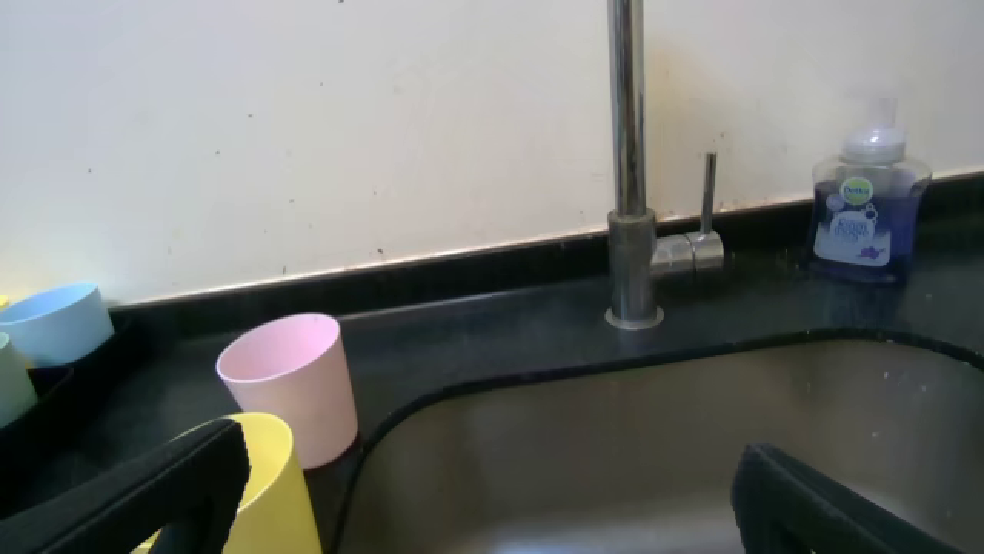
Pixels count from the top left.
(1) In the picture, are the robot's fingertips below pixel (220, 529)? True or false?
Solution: False.
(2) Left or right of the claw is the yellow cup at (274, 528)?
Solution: Should be left.
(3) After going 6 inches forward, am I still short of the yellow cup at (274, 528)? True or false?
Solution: False.
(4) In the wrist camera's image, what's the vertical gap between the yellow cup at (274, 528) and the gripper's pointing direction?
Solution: 4.4 inches down.
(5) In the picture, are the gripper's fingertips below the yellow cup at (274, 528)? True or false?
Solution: False.
